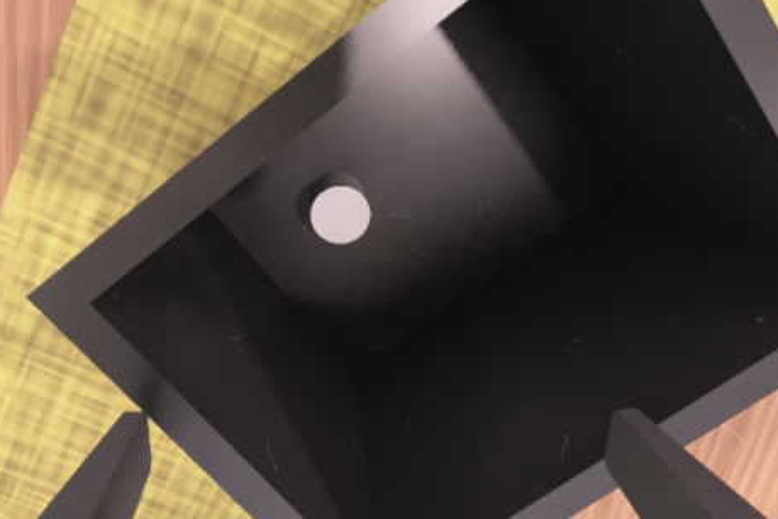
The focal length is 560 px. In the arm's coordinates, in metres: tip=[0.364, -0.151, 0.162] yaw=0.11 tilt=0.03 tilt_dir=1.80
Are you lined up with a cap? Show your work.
Cap: at (339, 207)
Where the gripper would land: (351, 264)
Error right in the picture ≈ -0.006 m
Error up in the picture ≈ 0.026 m
Picture right, in the arm's axes = (cos(yaw), sin(yaw)) = (cos(0.11), sin(0.11)) = (0.994, 0.110)
Picture up, in the arm's axes = (-sin(yaw), cos(yaw)) = (-0.110, 0.994)
Move = error right × picture right + error up × picture up = -0.006 × (0.994, 0.110) + 0.026 × (-0.110, 0.994) = (-0.009, 0.025) m
Goal = tip + move = (0.364, -0.151) + (-0.009, 0.025) = (0.355, -0.126) m
Length of the move = √((-0.009)² + 0.025²) = 0.027 m
Lined up (within 0.02 m)? 0.027 ≥ 0.02, so no
